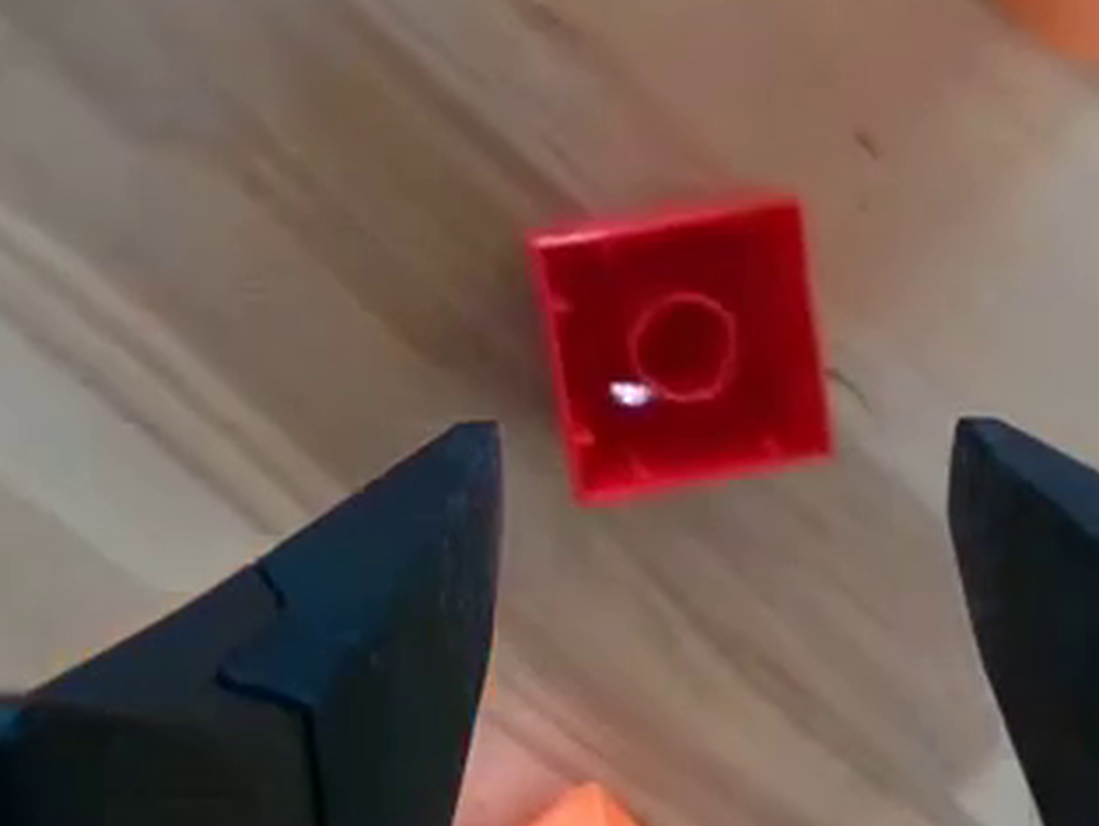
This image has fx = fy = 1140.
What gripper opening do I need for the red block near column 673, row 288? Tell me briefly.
roughly 3.1 centimetres
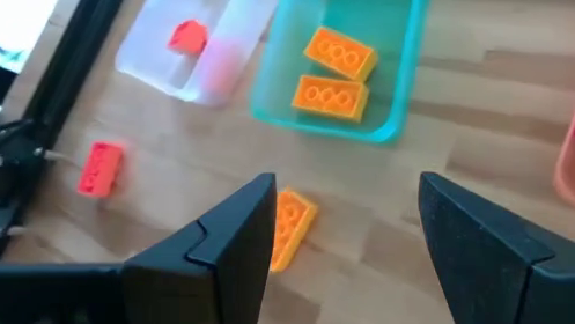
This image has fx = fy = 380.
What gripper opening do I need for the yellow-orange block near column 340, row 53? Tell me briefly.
roughly 3.5 centimetres
